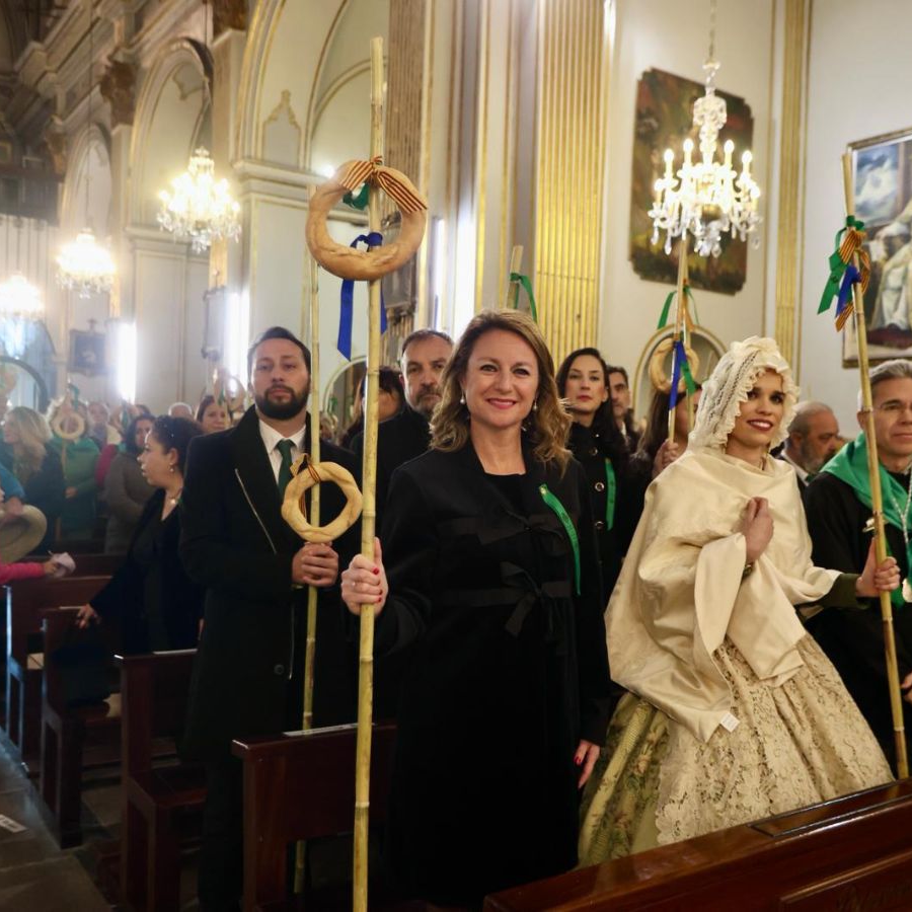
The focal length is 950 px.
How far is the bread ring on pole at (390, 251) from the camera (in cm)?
191.7
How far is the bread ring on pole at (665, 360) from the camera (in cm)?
385.1
